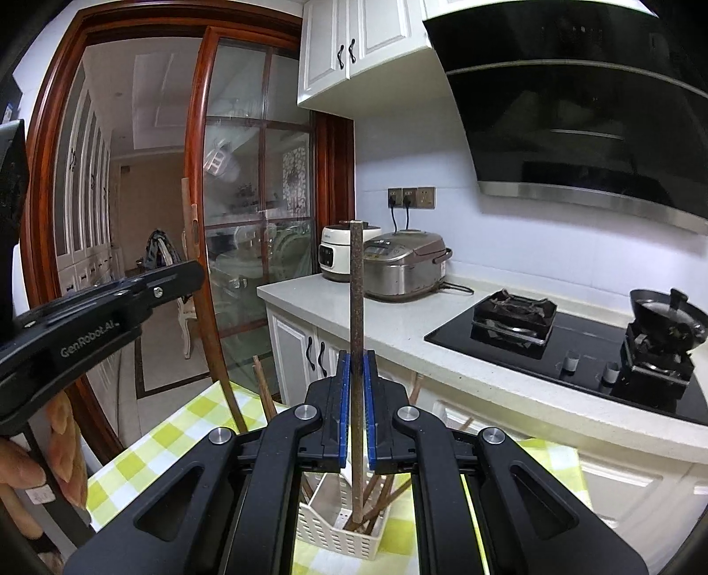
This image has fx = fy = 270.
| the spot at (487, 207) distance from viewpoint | 36.1 inches |
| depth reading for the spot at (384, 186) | 49.6 inches |
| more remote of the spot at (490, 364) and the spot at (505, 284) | The spot at (505, 284) |
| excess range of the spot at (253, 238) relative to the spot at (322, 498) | 39.2 inches |
